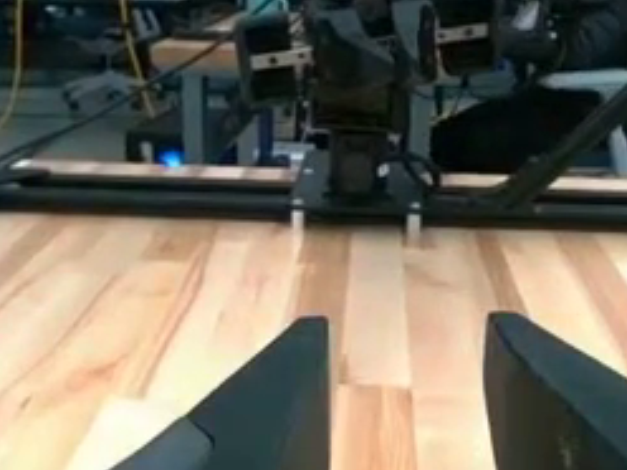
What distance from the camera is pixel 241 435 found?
72 mm

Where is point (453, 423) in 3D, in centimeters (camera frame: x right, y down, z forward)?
(7.7, 10.3, 45.0)

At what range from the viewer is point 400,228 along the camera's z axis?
30.80 inches

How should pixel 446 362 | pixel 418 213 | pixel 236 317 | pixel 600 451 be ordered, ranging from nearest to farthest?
pixel 600 451 < pixel 446 362 < pixel 236 317 < pixel 418 213

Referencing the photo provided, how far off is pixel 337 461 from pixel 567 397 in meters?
0.35

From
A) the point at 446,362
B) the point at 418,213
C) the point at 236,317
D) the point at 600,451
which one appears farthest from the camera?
the point at 418,213

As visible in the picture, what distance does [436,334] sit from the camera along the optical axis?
564 millimetres

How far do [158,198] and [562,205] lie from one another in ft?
1.32

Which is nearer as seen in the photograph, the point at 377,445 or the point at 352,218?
the point at 377,445

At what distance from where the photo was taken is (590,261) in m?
0.71

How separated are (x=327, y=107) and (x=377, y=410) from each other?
0.35 metres

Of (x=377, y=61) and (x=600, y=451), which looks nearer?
(x=600, y=451)

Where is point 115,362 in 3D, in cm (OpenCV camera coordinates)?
(-12.5, 8.1, 52.4)

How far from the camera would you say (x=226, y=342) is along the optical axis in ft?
1.81

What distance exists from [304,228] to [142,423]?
1.165ft

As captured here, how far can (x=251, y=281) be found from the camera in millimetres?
656

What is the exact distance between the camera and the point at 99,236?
2.474ft

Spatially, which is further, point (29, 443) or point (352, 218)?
point (352, 218)

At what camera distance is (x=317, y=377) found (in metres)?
0.09

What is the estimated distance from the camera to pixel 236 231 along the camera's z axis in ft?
2.53

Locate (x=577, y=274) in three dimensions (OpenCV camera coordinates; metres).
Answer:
(0.221, 0.033, 0.676)

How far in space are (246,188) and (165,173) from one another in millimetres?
122

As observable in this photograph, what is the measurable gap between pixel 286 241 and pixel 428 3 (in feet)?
0.87
